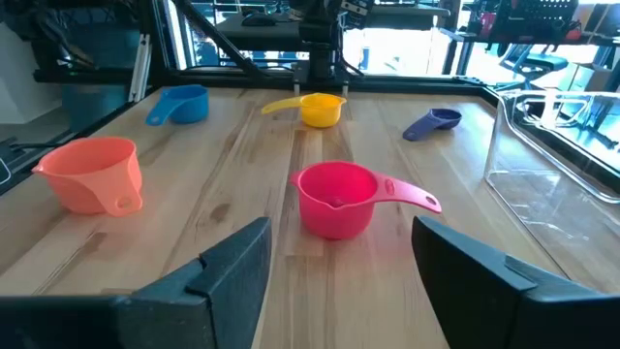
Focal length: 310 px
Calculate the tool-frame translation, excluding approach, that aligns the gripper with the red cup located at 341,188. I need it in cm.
right by 1.7 centimetres, then down by 7.6 centimetres
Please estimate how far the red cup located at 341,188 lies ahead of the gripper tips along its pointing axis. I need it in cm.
approx. 21.5 centimetres
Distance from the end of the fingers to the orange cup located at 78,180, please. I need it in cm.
approx. 29.2 centimetres
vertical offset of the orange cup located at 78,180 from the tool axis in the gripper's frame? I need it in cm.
down by 5.0 centimetres
